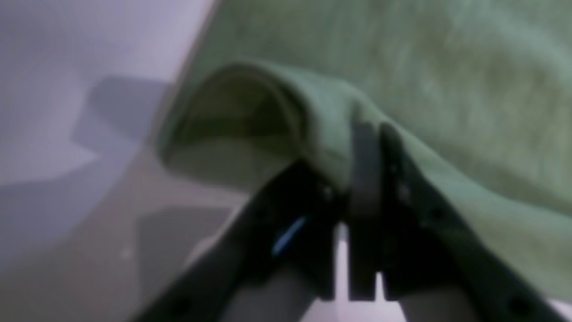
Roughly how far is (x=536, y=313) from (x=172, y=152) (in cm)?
12.9

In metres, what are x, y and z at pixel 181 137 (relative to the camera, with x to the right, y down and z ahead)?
(-0.036, -0.008, 0.155)

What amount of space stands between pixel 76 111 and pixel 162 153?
29 mm

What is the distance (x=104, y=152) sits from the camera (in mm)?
150

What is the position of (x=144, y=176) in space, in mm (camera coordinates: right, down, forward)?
(-48, 6, 155)

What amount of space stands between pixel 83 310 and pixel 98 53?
0.089 meters

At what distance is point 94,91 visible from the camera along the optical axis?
14.6 centimetres

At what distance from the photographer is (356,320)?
0.195 metres

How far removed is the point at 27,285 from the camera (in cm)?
15.2

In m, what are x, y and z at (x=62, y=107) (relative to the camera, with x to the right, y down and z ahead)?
(-0.069, -0.017, 0.144)

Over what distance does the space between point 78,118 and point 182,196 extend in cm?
4.1

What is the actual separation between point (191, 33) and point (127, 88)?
28 millimetres

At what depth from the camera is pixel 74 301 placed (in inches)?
6.20

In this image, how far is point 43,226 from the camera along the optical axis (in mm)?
150

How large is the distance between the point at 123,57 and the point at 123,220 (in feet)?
0.183

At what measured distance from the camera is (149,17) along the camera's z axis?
0.145 meters

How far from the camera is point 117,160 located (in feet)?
0.498

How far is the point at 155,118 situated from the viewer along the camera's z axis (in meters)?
0.152
